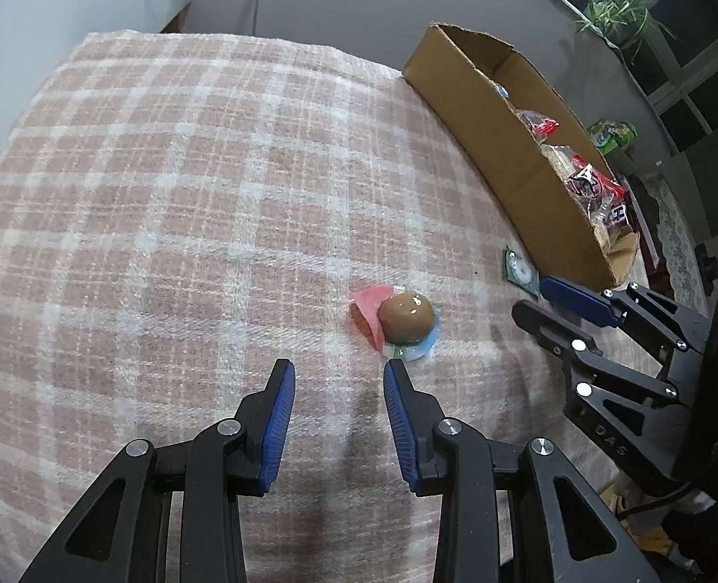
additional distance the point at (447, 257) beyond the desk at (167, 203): 6 cm
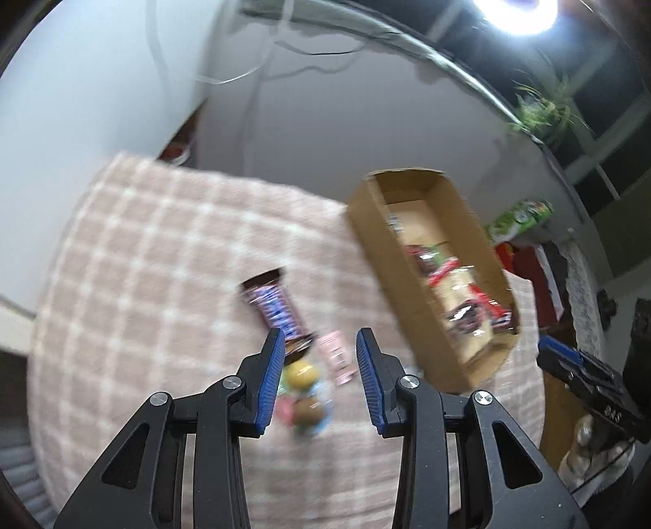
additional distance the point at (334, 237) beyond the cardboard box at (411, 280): 5 cm
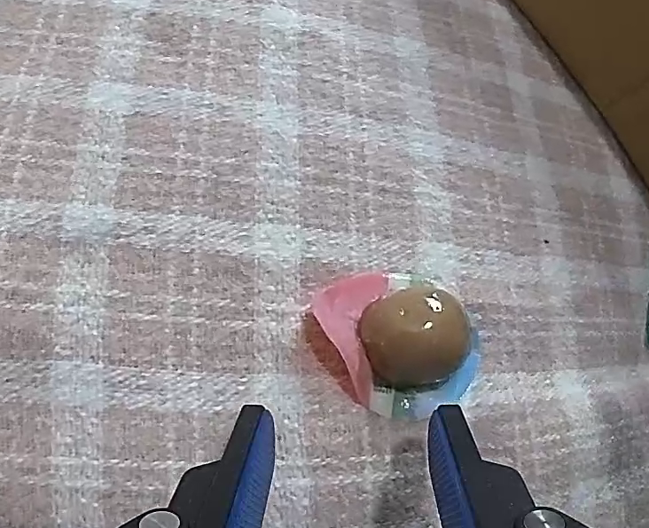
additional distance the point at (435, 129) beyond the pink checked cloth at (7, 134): 5 cm
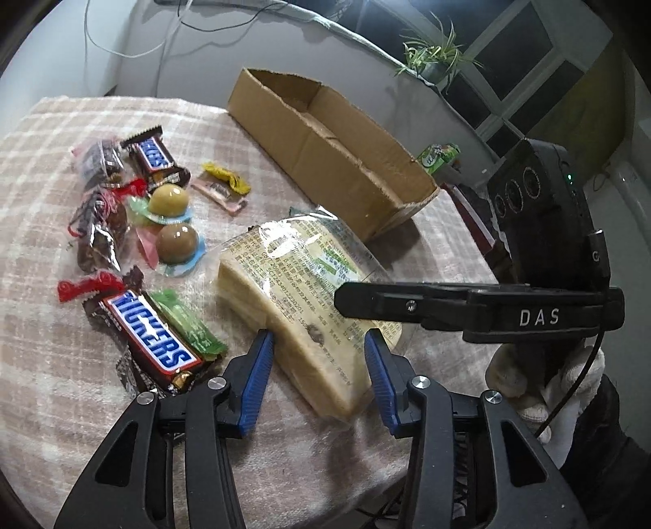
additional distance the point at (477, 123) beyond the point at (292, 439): 143 cm
